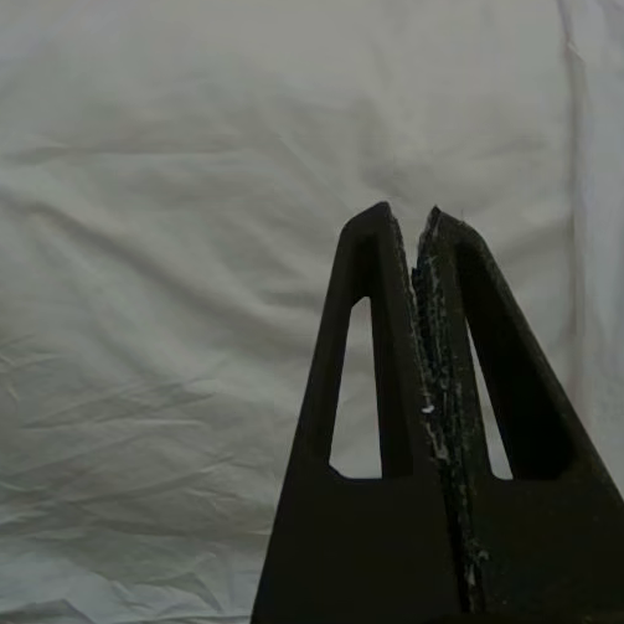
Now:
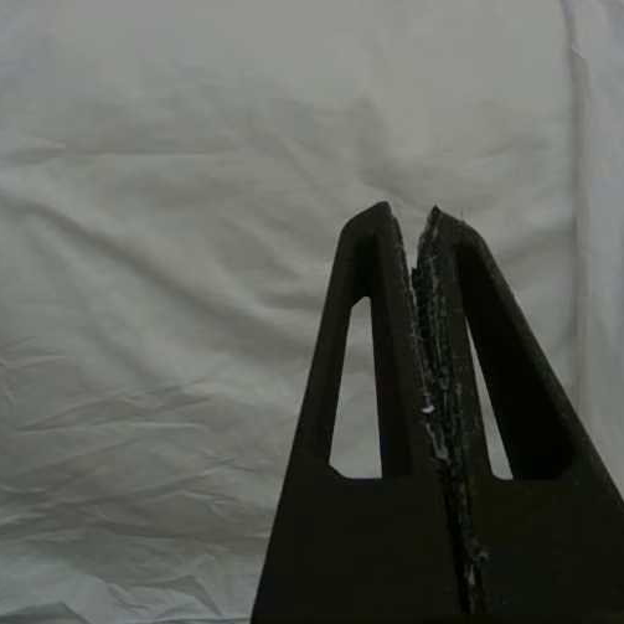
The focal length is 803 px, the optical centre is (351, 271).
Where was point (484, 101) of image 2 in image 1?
[483, 100]
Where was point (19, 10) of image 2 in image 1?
[22, 12]
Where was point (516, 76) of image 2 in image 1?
[514, 76]
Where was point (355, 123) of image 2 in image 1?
[355, 123]
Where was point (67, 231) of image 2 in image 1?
[70, 230]
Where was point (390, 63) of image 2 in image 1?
[389, 64]
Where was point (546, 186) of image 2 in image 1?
[544, 185]
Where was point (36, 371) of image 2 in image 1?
[39, 369]
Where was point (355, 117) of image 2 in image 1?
[355, 117]
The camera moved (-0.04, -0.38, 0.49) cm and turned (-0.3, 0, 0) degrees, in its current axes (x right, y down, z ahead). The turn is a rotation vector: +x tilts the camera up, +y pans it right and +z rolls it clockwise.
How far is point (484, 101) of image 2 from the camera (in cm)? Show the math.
Same point in image 1: (483, 100)
Lens distortion: small
Without the rotation = (483, 100) rotated by (0.3, 0, 0) degrees = (483, 96)
Parallax in y = 96 - 101 = -5 px, too small to triangulate
Depth by eye ~ 51.9 cm
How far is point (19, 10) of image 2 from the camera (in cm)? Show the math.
Same point in image 1: (22, 12)
Lens distortion: small
Without the rotation = (22, 12) rotated by (0.3, 0, 0) degrees = (21, 7)
Parallax in y = 7 - 10 = -3 px, too small to triangulate
Depth by eye ~ 54.9 cm
